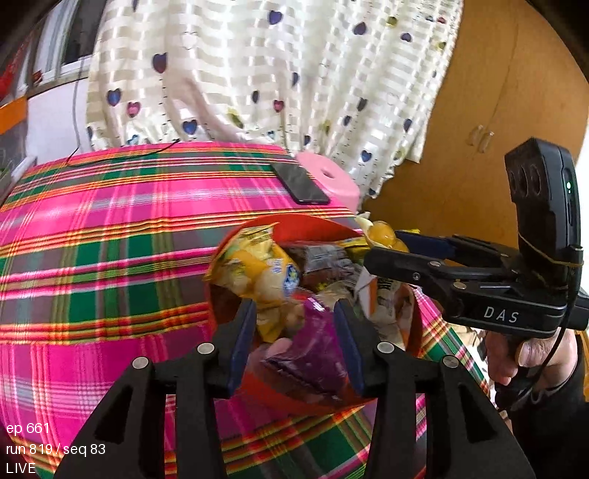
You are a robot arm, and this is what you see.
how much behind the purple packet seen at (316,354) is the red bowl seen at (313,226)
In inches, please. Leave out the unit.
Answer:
6.3
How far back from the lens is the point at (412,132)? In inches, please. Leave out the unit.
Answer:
30.5
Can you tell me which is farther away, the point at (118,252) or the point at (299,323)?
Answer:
point at (118,252)
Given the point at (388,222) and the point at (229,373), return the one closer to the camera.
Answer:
point at (229,373)
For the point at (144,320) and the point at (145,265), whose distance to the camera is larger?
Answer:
point at (145,265)
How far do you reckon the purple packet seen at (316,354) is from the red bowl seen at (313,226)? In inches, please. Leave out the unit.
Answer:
7.2
